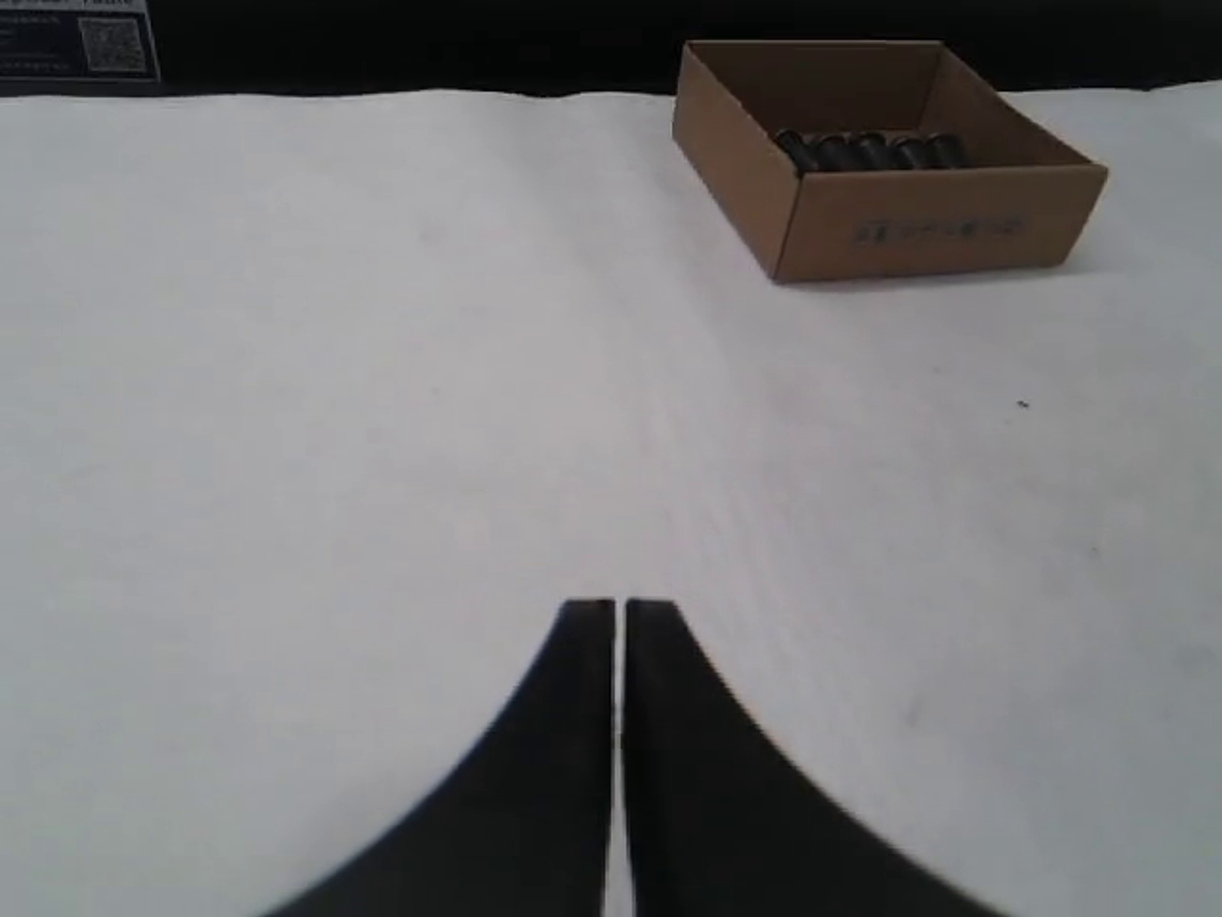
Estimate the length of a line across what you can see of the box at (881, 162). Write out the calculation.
Actual size ≈ 18.6 cm
Opposite edges: (688, 162), (1093, 162)
Size in the image = 1093 − 688 = 405 px
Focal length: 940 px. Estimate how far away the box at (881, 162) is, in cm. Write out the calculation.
Depth = focal length × actual size / size in the image = 940 × 18.6 / 405 = 43.2 cm
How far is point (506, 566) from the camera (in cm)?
28.4
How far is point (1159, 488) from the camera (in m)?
0.34
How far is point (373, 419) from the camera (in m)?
0.33
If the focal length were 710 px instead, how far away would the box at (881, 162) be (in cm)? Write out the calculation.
Depth = focal length × actual size / size in the image = 710 × 18.6 / 405 = 32.6 cm
